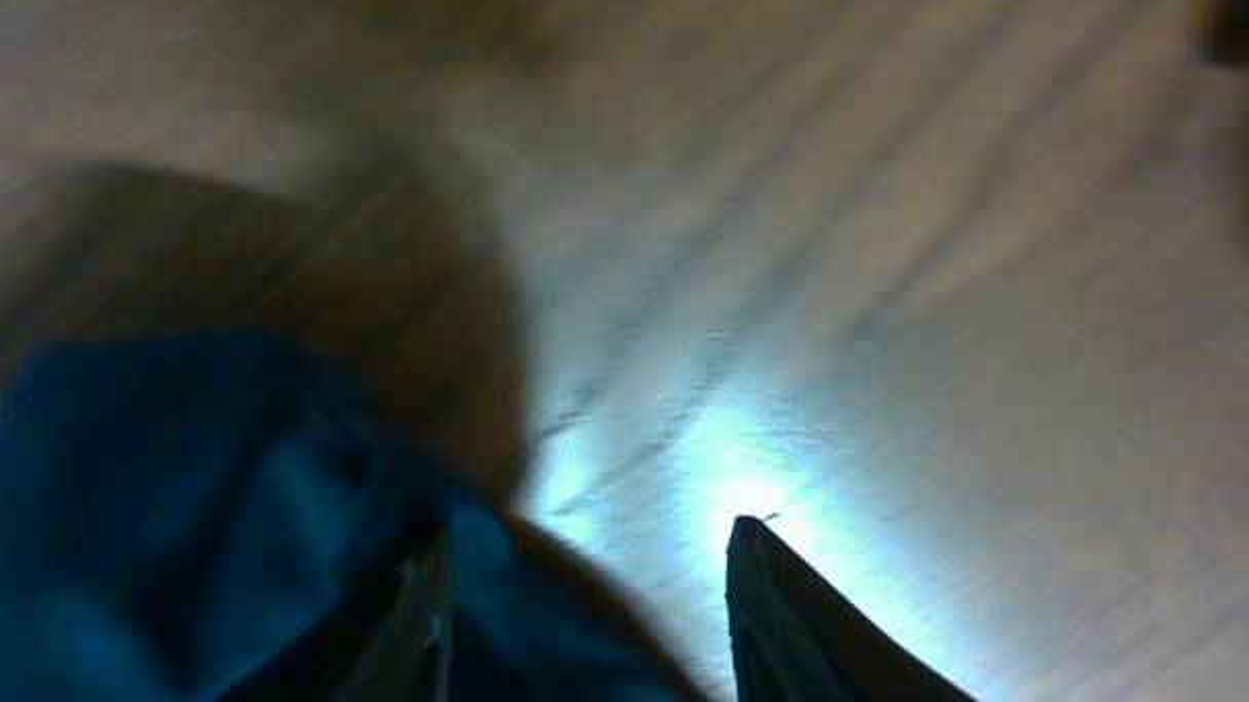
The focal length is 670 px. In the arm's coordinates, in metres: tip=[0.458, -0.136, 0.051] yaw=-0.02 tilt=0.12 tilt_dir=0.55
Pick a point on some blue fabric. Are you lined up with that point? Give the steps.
Blue fabric: pixel (173, 489)
Where the gripper would land: (560, 388)
Offset right in the picture: about -0.085 m
Offset up in the picture: about -0.017 m
Picture right, in the arm's axes = (cos(yaw), sin(yaw)) = (cos(-0.02), sin(-0.02)) = (1.000, -0.020)
Picture up, in the arm's axes = (-sin(yaw), cos(yaw)) = (0.020, 1.000)
Move = offset right * picture right + offset up * picture up = -0.085 * (1.000, -0.020) + (-0.017) * (0.020, 1.000) = (-0.085, -0.015) m
New position = tip + move = (0.458, -0.136) + (-0.085, -0.015) = (0.373, -0.151) m
Length of the move = sqrt((-0.085)^2 + (-0.015)^2) = 0.086 m
Lined up (within 0.02 m)? 0.086 >= 0.02, so no
